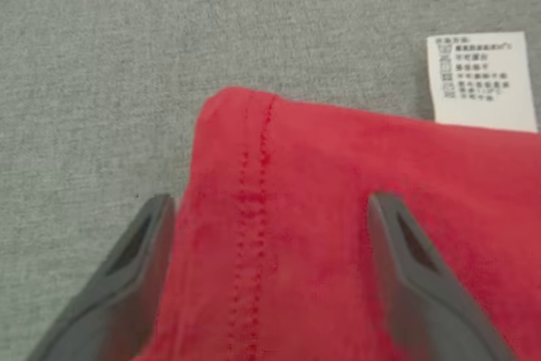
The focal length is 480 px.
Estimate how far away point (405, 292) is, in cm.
8.1
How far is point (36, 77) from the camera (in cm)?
14.9
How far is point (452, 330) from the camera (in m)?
0.071
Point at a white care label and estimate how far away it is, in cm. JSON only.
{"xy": [480, 77], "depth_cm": 13.2}
